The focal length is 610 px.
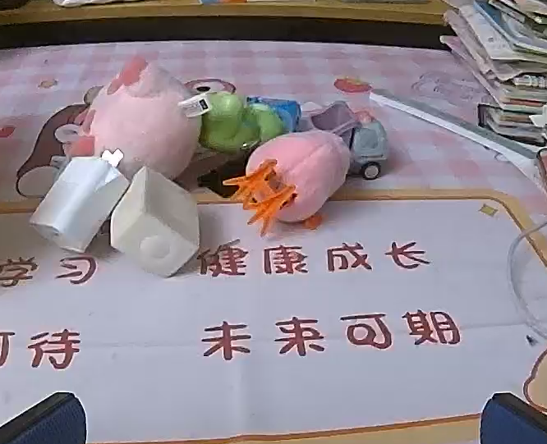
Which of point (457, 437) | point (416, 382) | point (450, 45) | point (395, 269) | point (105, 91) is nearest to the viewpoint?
point (457, 437)

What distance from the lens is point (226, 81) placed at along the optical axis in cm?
59.2

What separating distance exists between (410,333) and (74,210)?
0.641 ft

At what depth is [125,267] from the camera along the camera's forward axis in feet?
1.143

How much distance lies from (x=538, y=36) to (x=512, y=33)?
27mm

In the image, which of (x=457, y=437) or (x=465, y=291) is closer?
(x=457, y=437)

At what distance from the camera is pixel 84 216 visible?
1.095 ft

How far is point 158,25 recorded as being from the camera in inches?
28.24

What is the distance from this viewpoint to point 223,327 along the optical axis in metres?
0.312

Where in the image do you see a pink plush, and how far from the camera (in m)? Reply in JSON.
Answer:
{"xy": [146, 122], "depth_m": 0.376}

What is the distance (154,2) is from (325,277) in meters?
0.490

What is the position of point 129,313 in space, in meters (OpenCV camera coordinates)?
(-0.077, 0.048, 0.317)

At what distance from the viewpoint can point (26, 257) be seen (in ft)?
1.153

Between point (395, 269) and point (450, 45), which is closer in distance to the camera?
point (395, 269)

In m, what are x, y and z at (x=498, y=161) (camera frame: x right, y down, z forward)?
(0.186, -0.052, 0.483)

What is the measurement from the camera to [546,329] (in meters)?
0.318

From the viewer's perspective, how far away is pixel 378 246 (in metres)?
0.376

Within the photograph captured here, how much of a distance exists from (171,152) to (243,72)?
10.04 inches
